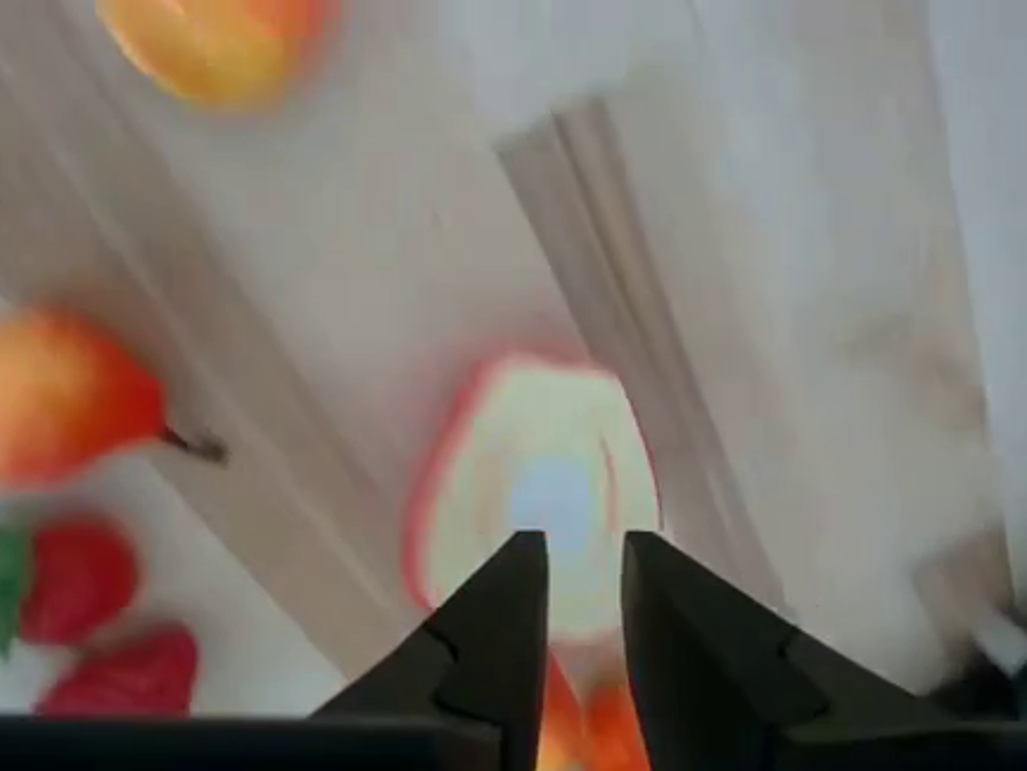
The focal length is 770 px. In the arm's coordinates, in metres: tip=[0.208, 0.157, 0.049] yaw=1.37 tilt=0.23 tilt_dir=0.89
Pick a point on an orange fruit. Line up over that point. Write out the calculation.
Orange fruit: pixel (219, 48)
Going straight down, the gripper lands at: (505, 388)
Error right in the picture: about -0.045 m
Error up in the picture: about 0.065 m
Picture right, in the arm's axes = (cos(yaw), sin(yaw)) = (cos(1.37), sin(1.37)) = (0.199, 0.980)
Picture up, in the arm's axes = (-sin(yaw), cos(yaw)) = (-0.980, 0.199)
Move = error right * picture right + error up * picture up = -0.045 * (0.199, 0.980) + 0.065 * (-0.980, 0.199) = (-0.073, -0.031) m
Target = tip + move = (0.208, 0.157) + (-0.073, -0.031) = (0.135, 0.126) m
Distance to move = sqrt((-0.073)^2 + (-0.031)^2) = 0.079 m
Lined up to begin with (within 0.02 m)? 0.079 >= 0.02, so no
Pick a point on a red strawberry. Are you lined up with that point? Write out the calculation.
Red strawberry: pixel (136, 679)
Going straight down, the gripper lands at: (505, 388)
Error right in the picture: about -0.081 m
Error up in the picture: about -0.053 m
Picture right, in the arm's axes = (cos(yaw), sin(yaw)) = (cos(1.37), sin(1.37)) = (0.199, 0.980)
Picture up, in the arm's axes = (-sin(yaw), cos(yaw)) = (-0.980, 0.199)
Move = error right * picture right + error up * picture up = -0.081 * (0.199, 0.980) + (-0.053) * (-0.980, 0.199) = (0.036, -0.090) m
Target = tip + move = (0.208, 0.157) + (0.036, -0.090) = (0.244, 0.067) m
Distance to move = sqrt(0.036^2 + (-0.090)^2) = 0.097 m
Lined up (within 0.02 m)? 0.097 >= 0.02, so no
